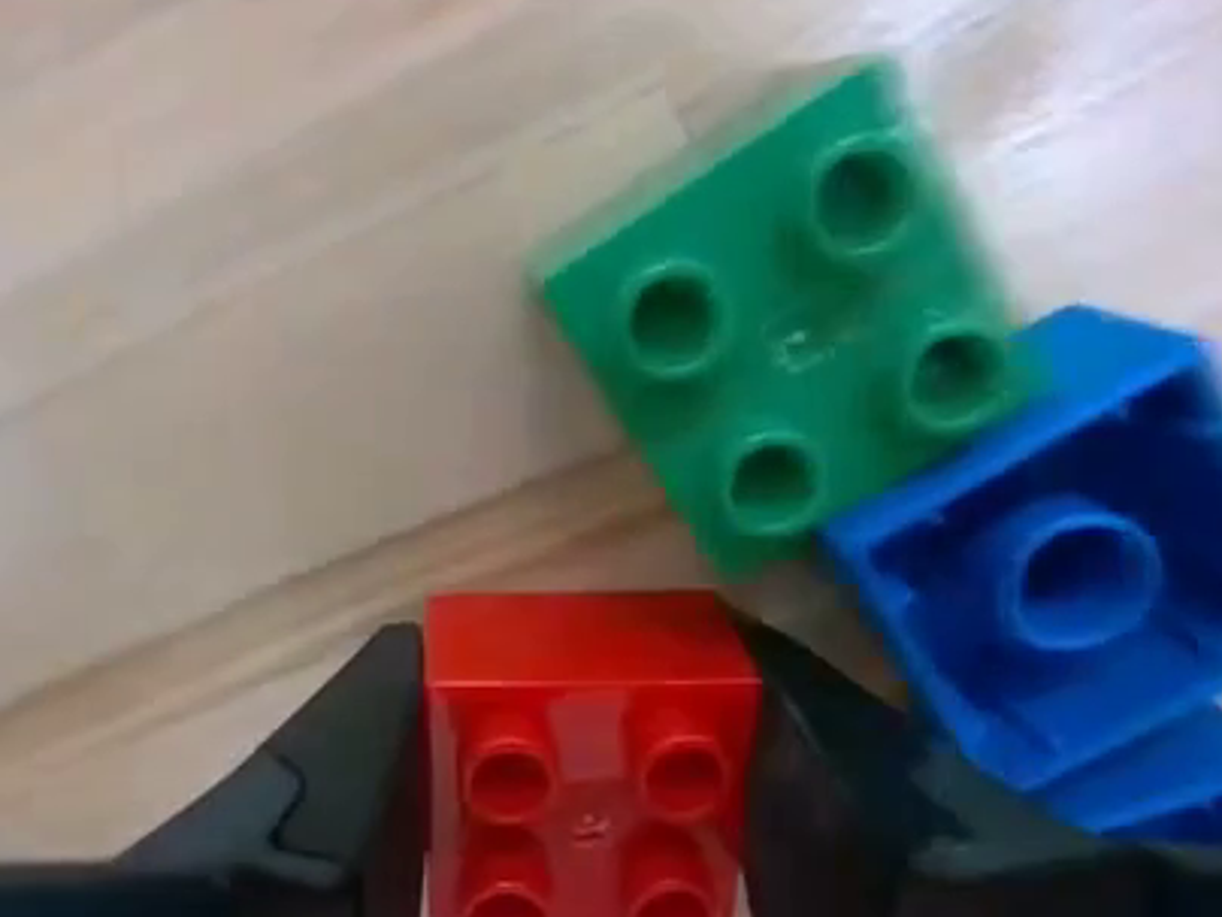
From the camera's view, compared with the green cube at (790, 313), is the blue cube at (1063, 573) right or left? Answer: right
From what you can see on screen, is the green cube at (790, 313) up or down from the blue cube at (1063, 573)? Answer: up
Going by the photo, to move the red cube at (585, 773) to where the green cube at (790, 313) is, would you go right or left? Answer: right
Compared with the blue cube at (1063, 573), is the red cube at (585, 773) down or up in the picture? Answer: down
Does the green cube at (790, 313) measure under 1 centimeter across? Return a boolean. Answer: false
